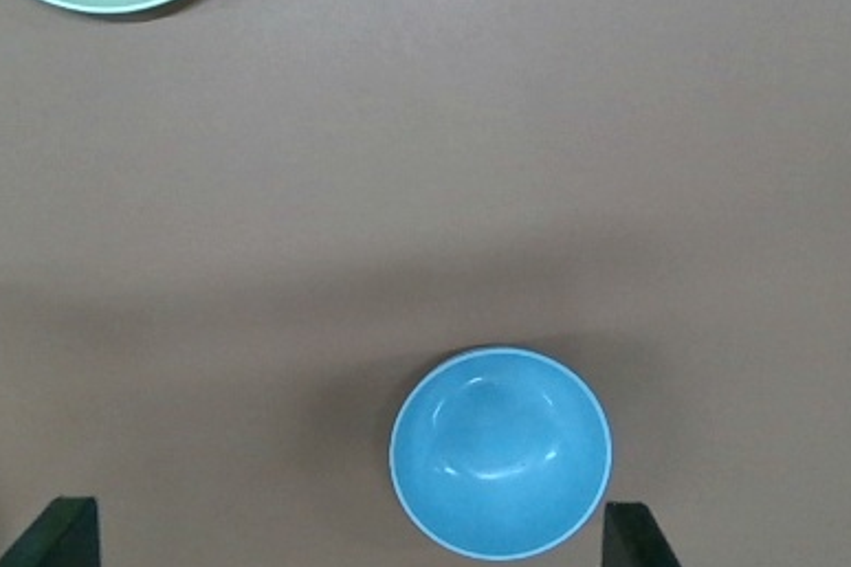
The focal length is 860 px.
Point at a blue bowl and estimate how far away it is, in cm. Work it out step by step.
Location: (502, 442)
Edge pixels: (423, 531), (577, 377)
Apparent size = √((577 − 423)² + (531 − 377)²) = 218 px
True size ≈ 13.3 cm
Distance = focal length × true size ÷ apparent size = 860 × 13.3 ÷ 218 = 52.5 cm
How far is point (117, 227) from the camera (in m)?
0.541
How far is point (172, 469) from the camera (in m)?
0.565
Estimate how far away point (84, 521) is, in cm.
14.5
